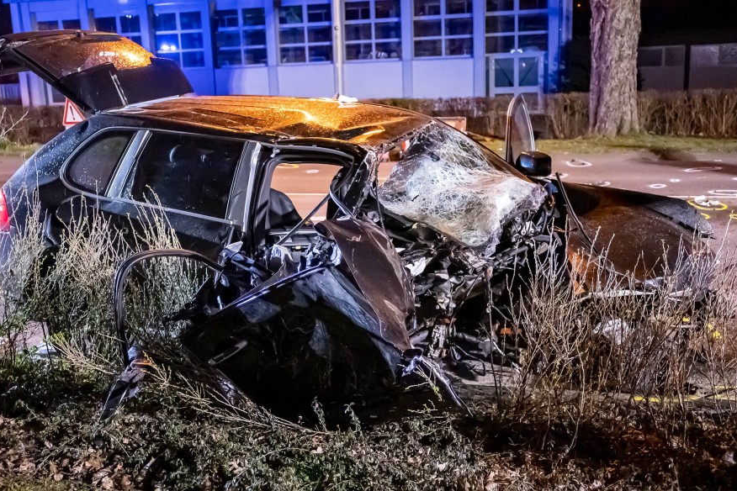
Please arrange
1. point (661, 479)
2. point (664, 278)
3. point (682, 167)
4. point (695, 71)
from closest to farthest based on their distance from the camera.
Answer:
point (661, 479), point (664, 278), point (682, 167), point (695, 71)

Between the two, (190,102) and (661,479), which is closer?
(661,479)

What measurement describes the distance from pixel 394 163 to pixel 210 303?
4.70ft

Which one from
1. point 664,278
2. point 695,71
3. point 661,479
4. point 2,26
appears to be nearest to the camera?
point 661,479

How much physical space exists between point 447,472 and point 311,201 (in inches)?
286

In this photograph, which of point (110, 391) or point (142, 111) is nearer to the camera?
point (110, 391)

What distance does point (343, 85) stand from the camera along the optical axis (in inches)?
1027

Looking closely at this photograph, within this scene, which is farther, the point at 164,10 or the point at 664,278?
the point at 164,10

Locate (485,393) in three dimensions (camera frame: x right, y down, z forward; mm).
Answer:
(585, 743, 4068)

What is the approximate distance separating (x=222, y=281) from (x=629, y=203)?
9.46 ft

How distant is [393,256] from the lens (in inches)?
151

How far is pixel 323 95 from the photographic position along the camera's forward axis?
26.7 metres

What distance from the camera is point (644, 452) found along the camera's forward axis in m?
3.57

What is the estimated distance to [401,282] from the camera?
375 centimetres

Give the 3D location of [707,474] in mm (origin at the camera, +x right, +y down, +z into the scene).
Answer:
(1410, 954, 3383)

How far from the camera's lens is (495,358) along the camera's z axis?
174 inches

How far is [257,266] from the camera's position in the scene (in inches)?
163

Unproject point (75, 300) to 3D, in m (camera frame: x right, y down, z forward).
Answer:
(-1.70, 0.32, 4.64)

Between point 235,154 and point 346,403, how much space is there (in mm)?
1789

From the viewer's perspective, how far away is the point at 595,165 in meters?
14.1

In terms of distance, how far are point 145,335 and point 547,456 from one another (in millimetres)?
2084

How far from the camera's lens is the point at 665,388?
3680 millimetres

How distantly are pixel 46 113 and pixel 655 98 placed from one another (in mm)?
14673
